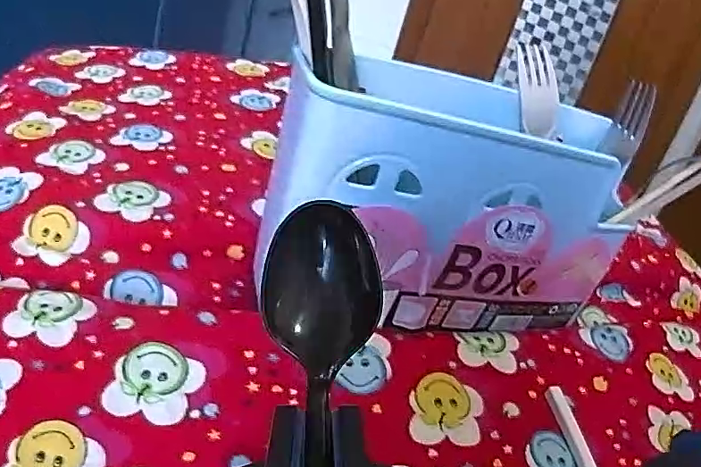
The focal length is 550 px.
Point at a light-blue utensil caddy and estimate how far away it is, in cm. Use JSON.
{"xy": [435, 145], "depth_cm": 20.4}
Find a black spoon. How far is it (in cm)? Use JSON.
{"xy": [321, 294], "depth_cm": 12.8}
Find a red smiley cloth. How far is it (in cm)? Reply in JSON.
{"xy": [54, 379], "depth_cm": 19.2}
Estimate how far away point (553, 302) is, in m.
0.281
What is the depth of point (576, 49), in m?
1.347
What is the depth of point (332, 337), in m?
0.126
